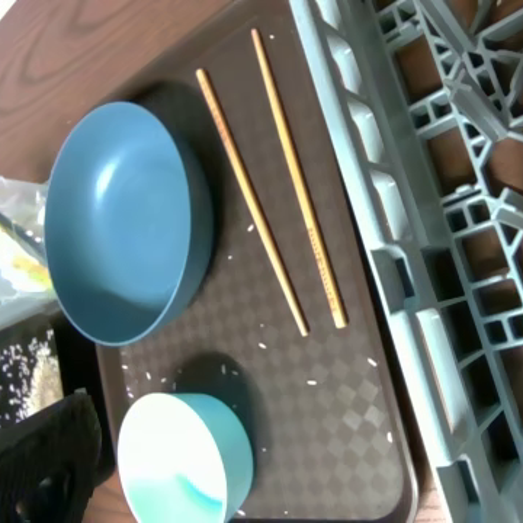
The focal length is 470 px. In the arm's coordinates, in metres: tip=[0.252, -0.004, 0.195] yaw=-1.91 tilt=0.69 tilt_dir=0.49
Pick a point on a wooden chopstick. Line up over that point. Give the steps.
Wooden chopstick: at (247, 191)
Spot straight below the gripper: (508, 327)
Gap right in the image ≈ -0.194 m
Gap up in the image ≈ 0.093 m
Image right, in the arm's axes = (cos(yaw), sin(yaw)) = (cos(-1.91), sin(-1.91)) = (-0.333, -0.943)
Image up, in the arm's axes = (-sin(yaw), cos(yaw)) = (0.943, -0.333)
Move = gap right × image right + gap up × image up = -0.194 × (-0.333, -0.943) + 0.093 × (0.943, -0.333) = (0.152, 0.152) m
New position = tip + move = (0.252, -0.004) + (0.152, 0.152) = (0.404, 0.148) m
Length of the move = √(0.152² + 0.152²) = 0.215 m
Already lined up (within 0.02 m)? 0.215 ≥ 0.02, so no
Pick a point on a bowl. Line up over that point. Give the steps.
Bowl: at (128, 234)
Spot straight below the gripper: (508, 327)
Gap right in the image ≈ -0.344 m
Gap up in the image ≈ 0.063 m
Image right, in the arm's axes = (cos(yaw), sin(yaw)) = (cos(-1.91), sin(-1.91)) = (-0.333, -0.943)
Image up, in the arm's axes = (-sin(yaw), cos(yaw)) = (0.943, -0.333)
Move = gap right × image right + gap up × image up = -0.344 × (-0.333, -0.943) + 0.063 × (0.943, -0.333) = (0.174, 0.303) m
New position = tip + move = (0.252, -0.004) + (0.174, 0.303) = (0.426, 0.299) m
Length of the move = √(0.174² + 0.303²) = 0.349 m
Already lined up (within 0.02 m)? 0.349 ≥ 0.02, so no
